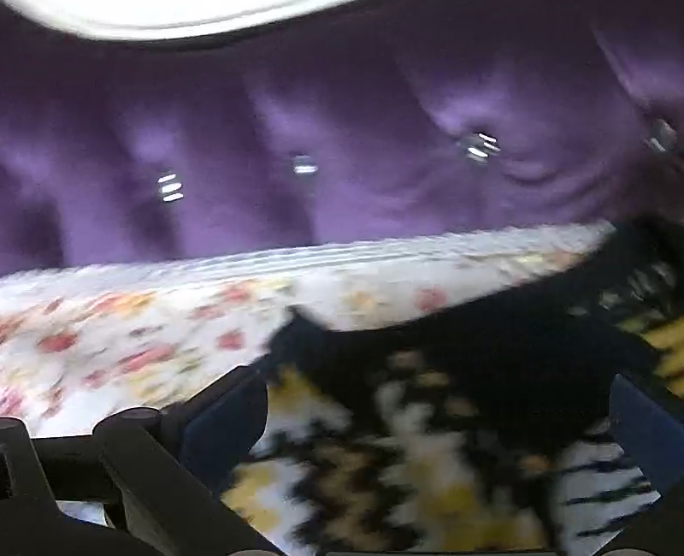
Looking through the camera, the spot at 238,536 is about 0.071 metres away.
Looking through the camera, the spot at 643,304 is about 0.249 metres away.
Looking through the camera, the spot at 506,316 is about 0.272 metres away.
